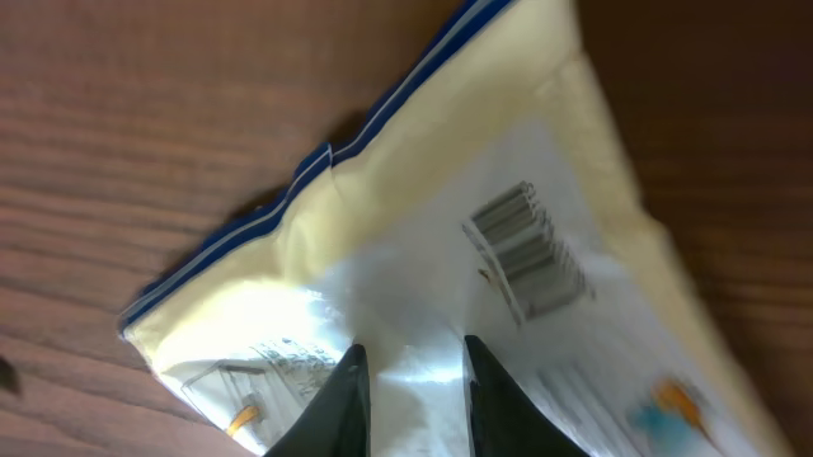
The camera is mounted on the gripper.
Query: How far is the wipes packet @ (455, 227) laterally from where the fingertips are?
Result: Looks like 1.5 cm right.
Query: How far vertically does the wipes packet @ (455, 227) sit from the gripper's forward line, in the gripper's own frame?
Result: Estimate: 2.3 cm up.
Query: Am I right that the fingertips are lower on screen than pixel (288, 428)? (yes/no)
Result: No.
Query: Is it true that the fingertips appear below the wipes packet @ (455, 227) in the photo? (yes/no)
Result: Yes.
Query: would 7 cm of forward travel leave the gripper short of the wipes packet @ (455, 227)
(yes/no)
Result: No.
